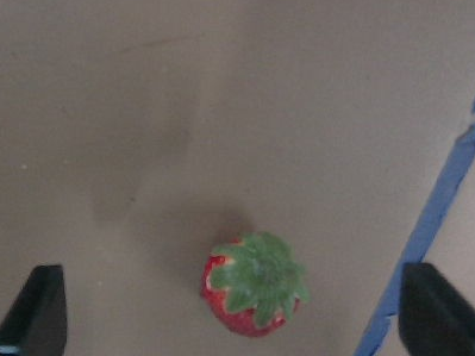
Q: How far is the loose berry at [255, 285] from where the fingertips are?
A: 0.4 inches
